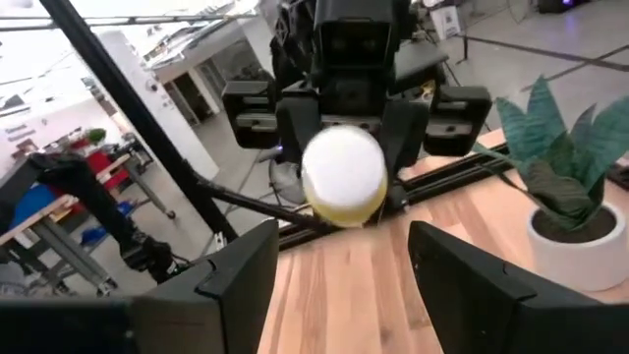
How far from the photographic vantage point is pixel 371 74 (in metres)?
0.218

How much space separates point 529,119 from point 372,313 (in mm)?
348

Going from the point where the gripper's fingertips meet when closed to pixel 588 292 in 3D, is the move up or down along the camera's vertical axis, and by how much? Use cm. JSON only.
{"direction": "down", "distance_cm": 11.7}

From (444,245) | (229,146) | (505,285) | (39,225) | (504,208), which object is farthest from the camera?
(229,146)

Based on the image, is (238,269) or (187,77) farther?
(187,77)

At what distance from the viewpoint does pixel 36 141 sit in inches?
160.82

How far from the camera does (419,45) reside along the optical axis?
1348 millimetres

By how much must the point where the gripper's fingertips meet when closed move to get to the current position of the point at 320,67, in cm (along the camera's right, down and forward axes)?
(-0.6, -9.6, 11.1)

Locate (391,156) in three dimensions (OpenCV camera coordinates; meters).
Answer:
(0.048, -0.014, 0.199)

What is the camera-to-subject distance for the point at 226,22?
17.308ft

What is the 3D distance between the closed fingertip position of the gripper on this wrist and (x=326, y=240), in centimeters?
62.7

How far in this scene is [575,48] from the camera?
3.023 metres

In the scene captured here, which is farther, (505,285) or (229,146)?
(229,146)

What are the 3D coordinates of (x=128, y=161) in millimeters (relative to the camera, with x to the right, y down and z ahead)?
(-2266, -214, 3859)

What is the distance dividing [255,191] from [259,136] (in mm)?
3377

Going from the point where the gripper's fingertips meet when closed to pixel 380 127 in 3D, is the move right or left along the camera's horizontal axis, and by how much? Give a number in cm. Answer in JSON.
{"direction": "right", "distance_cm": 3.2}

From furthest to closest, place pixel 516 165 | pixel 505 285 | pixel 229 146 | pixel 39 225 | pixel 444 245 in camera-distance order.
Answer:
pixel 229 146 → pixel 39 225 → pixel 516 165 → pixel 444 245 → pixel 505 285

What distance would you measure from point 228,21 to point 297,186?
12.881 ft

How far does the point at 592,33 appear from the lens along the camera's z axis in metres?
3.139

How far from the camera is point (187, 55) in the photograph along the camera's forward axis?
5.272 metres

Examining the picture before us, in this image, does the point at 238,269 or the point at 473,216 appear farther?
the point at 473,216

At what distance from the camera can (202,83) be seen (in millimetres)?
5494

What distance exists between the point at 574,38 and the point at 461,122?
4.181m

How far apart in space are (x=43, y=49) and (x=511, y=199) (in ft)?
17.972

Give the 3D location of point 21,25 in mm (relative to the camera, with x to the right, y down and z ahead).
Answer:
(-2581, -1356, 2796)

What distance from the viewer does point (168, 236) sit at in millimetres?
3647

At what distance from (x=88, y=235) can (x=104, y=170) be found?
0.732m
